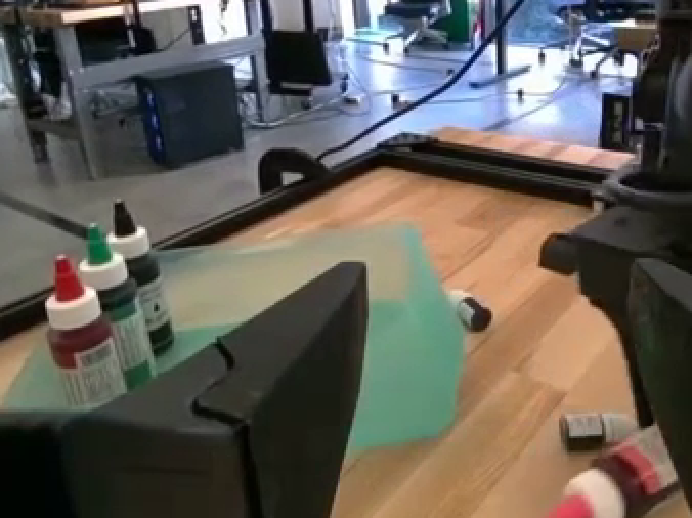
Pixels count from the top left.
From the gripper, is the red-capped food coloring bottle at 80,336 toward the right or left edge of the image?
(a) right
(b) left
b
Which sideways direction is away from the red cap at 66,277 for the gripper, left or right?
(a) left
(b) right
b
If the camera-carrying gripper advances 100 mm, do the fingertips stop short of the point even with the red cap at 66,277?
(a) Yes
(b) No
a
